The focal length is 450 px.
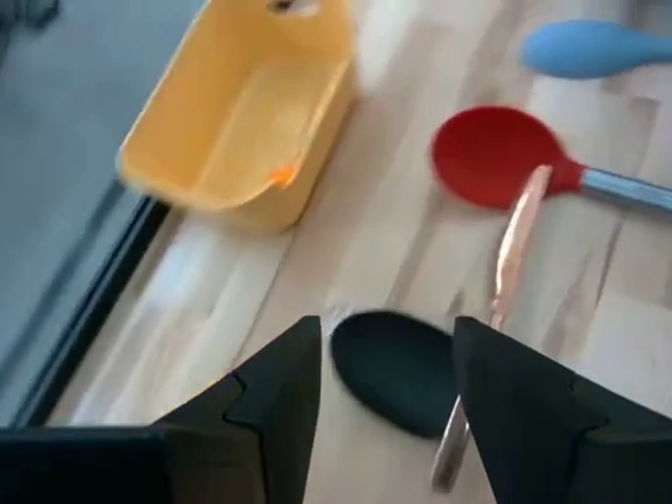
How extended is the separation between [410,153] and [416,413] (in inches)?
8.08

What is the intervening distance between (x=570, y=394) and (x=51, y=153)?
2.272 m

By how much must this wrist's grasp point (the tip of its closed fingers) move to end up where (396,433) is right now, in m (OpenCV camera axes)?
(0.028, 0.100, 0.189)

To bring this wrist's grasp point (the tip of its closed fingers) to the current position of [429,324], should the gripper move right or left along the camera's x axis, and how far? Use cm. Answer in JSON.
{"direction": "right", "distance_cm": 4.8}

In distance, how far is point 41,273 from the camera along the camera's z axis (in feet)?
5.551

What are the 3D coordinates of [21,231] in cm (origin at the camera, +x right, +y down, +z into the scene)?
(-124.0, -8.0, 180.5)

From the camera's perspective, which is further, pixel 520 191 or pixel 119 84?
pixel 119 84

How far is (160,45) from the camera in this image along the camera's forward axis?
195.8 cm

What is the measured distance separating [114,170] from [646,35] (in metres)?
1.806

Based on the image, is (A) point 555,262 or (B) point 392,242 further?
(B) point 392,242

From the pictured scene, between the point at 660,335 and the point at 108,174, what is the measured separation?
1.882 meters

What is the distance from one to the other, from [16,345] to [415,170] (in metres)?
1.762

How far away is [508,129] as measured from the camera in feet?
1.009

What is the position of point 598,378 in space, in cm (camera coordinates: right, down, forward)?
(16.2, 7.8, 27.4)

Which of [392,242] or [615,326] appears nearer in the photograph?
[615,326]

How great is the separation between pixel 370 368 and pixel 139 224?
25.6 cm

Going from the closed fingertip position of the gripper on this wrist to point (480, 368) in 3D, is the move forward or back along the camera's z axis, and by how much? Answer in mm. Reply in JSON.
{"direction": "back", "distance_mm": 22}

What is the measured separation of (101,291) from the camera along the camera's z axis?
39.7cm

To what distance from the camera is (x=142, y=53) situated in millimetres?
1973

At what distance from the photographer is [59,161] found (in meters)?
1.890

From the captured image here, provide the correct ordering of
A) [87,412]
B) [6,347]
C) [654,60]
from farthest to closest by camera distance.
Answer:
[6,347], [87,412], [654,60]

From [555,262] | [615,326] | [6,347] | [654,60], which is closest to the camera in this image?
[615,326]

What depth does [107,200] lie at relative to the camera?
5.647 ft

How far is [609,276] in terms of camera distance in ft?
0.963

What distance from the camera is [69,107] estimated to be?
2.000m

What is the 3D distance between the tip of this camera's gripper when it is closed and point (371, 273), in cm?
23.7

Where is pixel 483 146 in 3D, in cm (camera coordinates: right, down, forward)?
(10.2, -7.3, 31.2)
